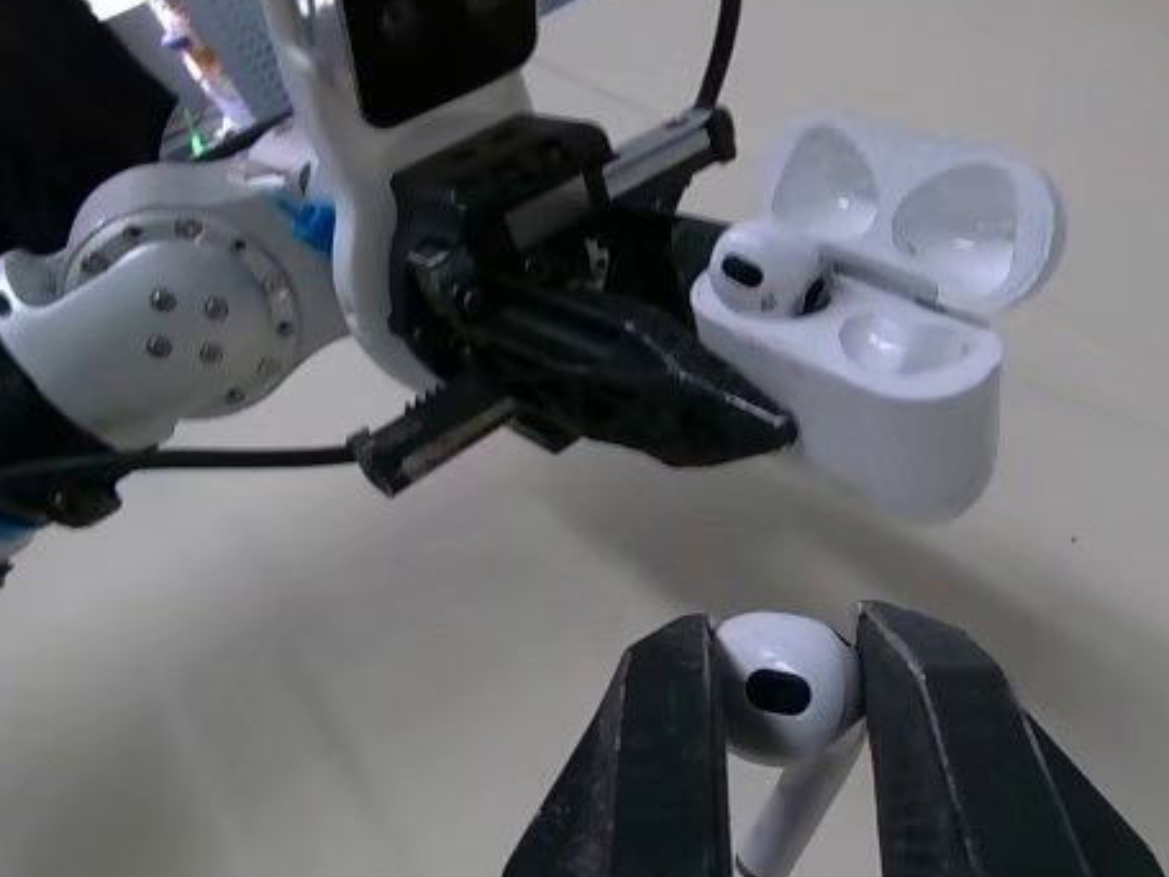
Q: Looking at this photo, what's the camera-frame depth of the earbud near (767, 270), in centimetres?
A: 16.5 cm from the camera.
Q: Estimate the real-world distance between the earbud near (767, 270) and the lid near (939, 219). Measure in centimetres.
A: Estimated: 2.9 cm.
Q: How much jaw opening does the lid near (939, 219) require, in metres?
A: 0.024 m, roughly.
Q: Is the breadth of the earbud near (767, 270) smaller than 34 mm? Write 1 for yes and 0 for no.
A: 1
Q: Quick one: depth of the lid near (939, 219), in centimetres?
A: The lid near (939, 219) sits about 16.1 cm away.
